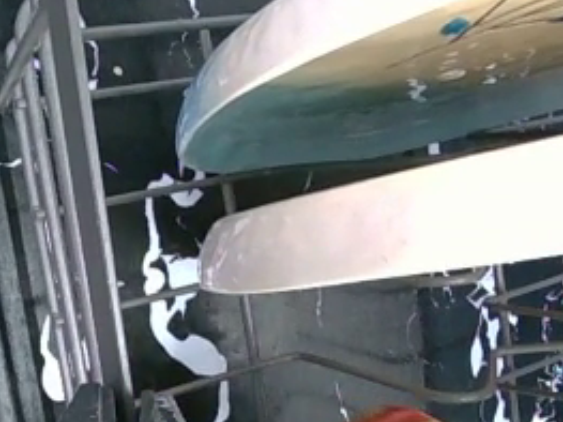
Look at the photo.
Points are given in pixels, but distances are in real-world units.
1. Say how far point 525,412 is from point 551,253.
265 millimeters.
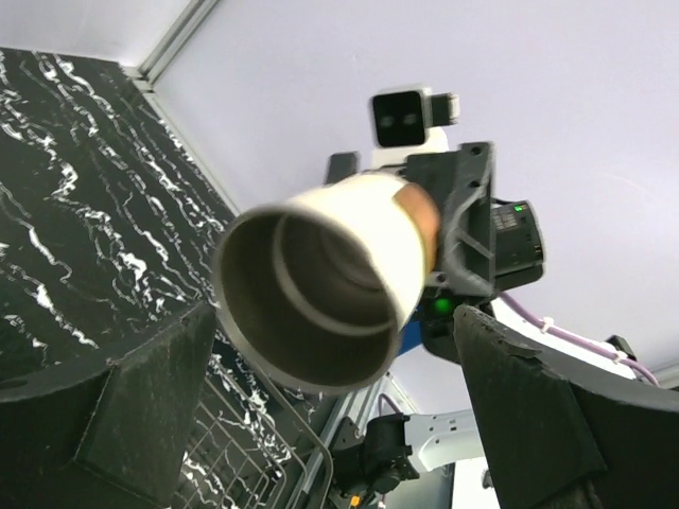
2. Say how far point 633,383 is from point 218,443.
522 millimeters.
